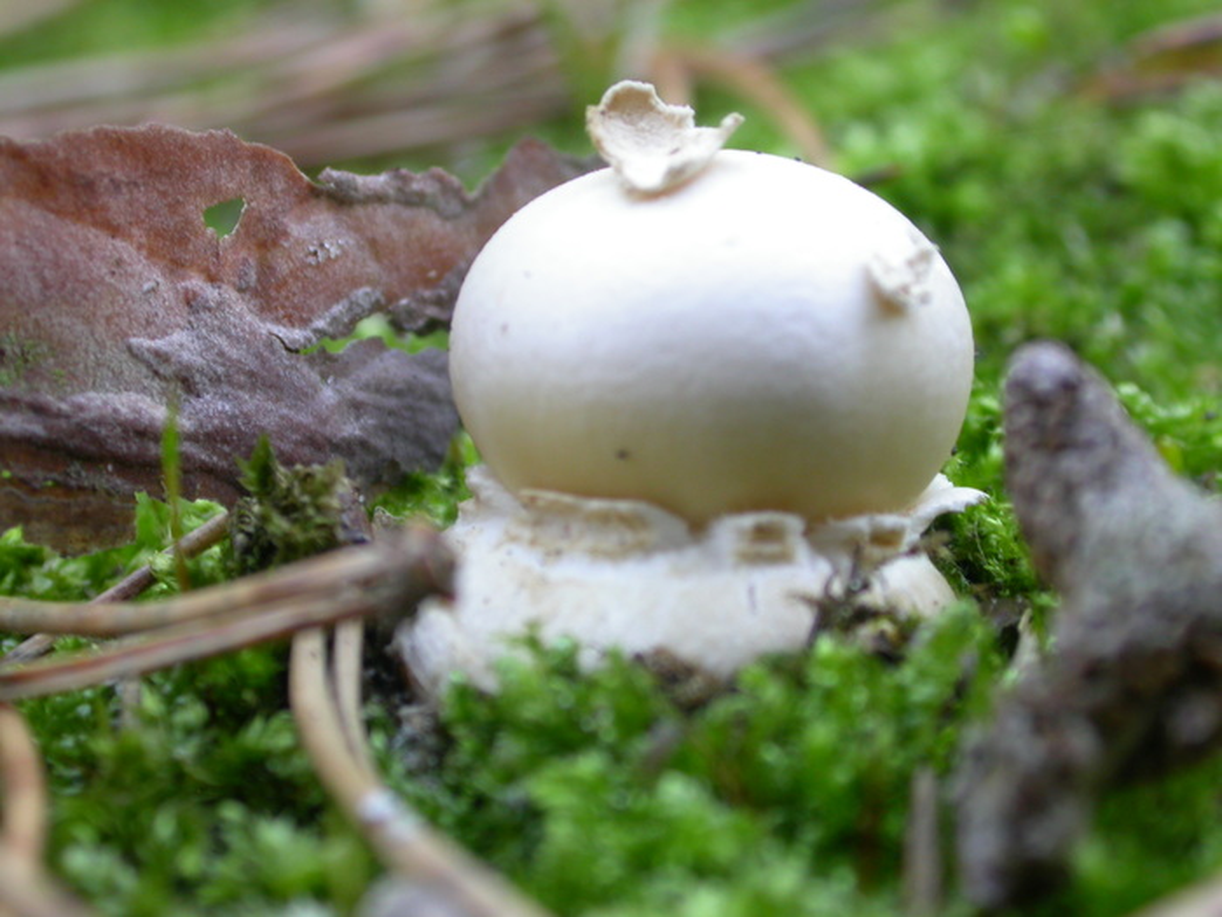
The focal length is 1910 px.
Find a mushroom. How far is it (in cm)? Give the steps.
Location: (693, 402)
Edge pixels: (489, 680), (861, 187)
Apparent size = √((861 - 489)² + (680 - 187)²) = 618 px
Physical size ≈ 3.1 cm
Depth = focal length · physical size / apparent size = 1910 · 3.1 / 618 = 9.6 cm
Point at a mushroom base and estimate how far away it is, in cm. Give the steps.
Location: (659, 577)
Edge pixels: (397, 634), (978, 498)
Apparent size = √((978 - 397)² + (634 - 498)²) = 597 px
Physical size ≈ 3.0 cm
Depth = focal length · physical size / apparent size = 1910 · 3.0 / 597 = 9.6 cm
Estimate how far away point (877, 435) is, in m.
0.095
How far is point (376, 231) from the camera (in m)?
0.113
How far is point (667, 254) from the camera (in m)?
0.094
